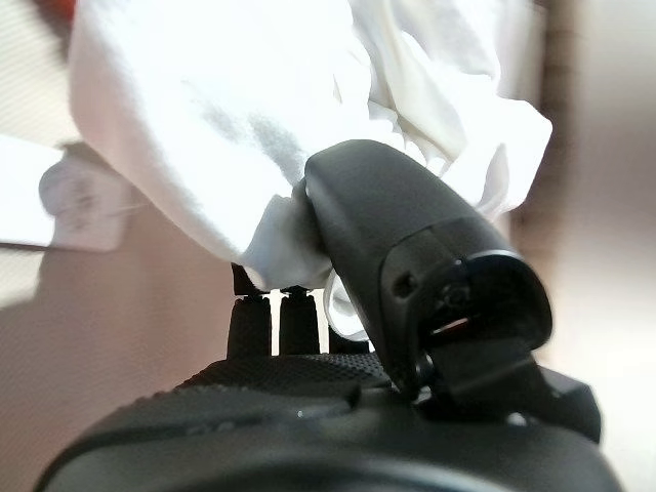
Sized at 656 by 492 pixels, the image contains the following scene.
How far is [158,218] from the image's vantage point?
286 millimetres

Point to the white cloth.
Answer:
(255, 114)

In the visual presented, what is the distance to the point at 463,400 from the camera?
4.8cm

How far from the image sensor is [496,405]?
0.049m
